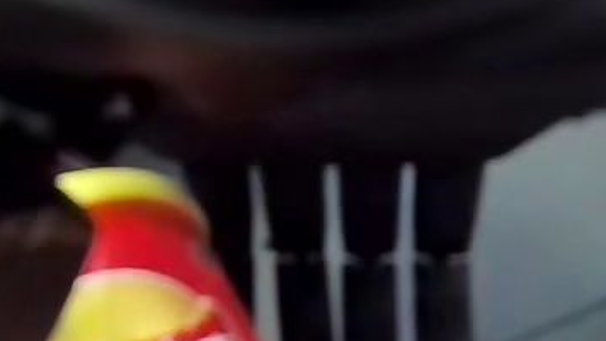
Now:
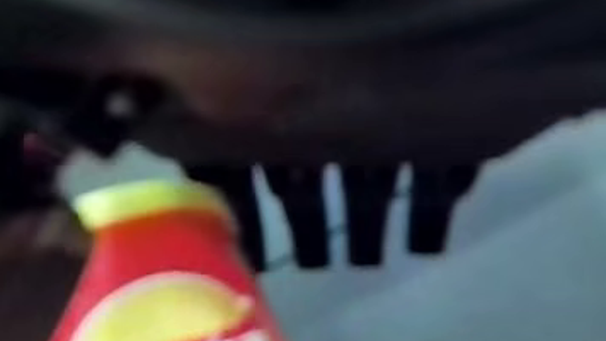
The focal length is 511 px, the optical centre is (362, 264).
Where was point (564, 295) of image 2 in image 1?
out of view
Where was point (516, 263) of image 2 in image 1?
out of view
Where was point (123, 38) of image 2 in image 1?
on the gripper
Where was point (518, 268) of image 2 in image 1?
out of view
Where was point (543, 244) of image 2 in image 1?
out of view
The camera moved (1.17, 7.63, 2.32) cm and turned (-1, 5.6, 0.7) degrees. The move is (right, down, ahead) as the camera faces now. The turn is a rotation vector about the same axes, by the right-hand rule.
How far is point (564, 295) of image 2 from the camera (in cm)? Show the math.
Match in image 1: out of view, so can't triangulate
Estimated depth ≈ 21.7 cm
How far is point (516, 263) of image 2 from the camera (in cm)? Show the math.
Match in image 1: out of view, so can't triangulate
Estimated depth ≈ 22.3 cm
